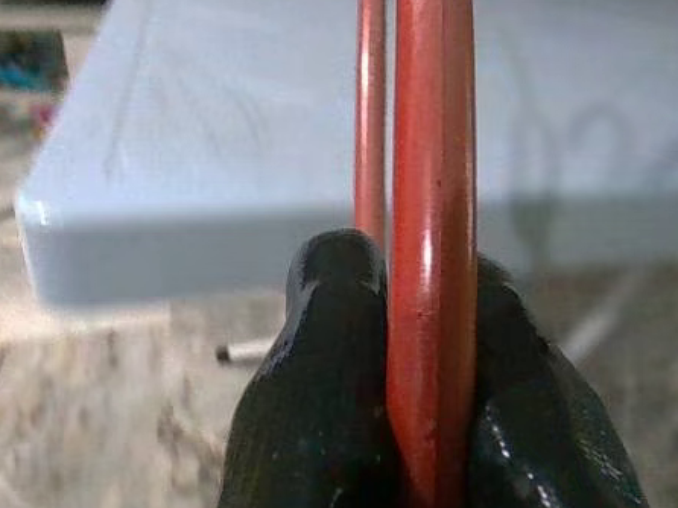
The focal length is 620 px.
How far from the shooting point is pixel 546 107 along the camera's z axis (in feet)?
1.063

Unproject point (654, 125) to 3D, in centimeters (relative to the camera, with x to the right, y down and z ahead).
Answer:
(16.6, -6.7, 31.5)

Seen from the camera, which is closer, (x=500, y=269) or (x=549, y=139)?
(x=500, y=269)

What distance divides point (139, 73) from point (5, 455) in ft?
2.648

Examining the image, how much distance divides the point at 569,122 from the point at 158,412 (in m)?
0.868

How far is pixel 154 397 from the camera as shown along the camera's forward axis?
1029mm

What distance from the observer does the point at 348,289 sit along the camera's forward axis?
2.92 inches

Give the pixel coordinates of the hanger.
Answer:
(427,165)

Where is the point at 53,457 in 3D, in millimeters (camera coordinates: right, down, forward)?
(-417, 297, 931)

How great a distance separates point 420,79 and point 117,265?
174mm

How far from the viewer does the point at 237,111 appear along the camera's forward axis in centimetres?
28.9

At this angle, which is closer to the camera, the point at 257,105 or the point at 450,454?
the point at 450,454

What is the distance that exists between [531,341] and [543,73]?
0.347m

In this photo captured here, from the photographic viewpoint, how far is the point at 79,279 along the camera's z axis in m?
0.215

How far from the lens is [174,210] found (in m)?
0.211

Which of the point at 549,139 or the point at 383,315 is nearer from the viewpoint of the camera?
the point at 383,315

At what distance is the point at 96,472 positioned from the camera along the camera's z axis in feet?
3.013

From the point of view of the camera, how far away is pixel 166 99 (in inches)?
11.79
